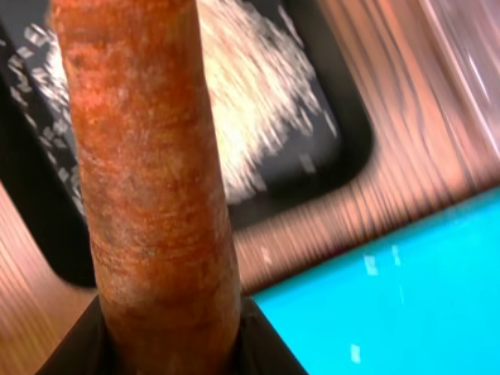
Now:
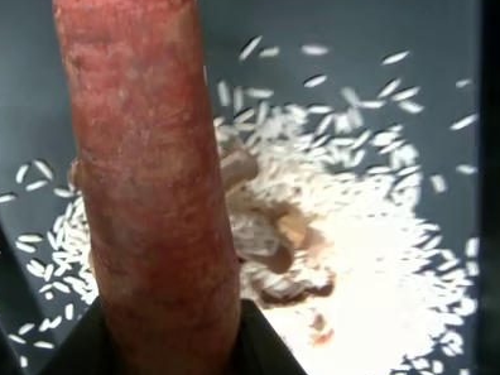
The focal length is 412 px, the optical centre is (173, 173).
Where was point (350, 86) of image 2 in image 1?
out of view
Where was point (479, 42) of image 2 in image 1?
out of view
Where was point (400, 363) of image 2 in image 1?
[275, 117]
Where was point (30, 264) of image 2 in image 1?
[44, 89]
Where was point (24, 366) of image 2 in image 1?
[53, 161]
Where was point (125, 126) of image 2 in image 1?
moved
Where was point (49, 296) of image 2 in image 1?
[57, 108]
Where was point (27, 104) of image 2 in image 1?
out of view
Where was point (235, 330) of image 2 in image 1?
on the gripper
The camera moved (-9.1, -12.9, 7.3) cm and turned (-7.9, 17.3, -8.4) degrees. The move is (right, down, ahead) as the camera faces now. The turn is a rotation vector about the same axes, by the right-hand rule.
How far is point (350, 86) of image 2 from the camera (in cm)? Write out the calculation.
Match in image 1: out of view, so can't triangulate
Depth ≈ 11.3 cm
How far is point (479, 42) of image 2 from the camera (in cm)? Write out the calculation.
Match in image 1: out of view, so can't triangulate
Depth ≈ 11.0 cm
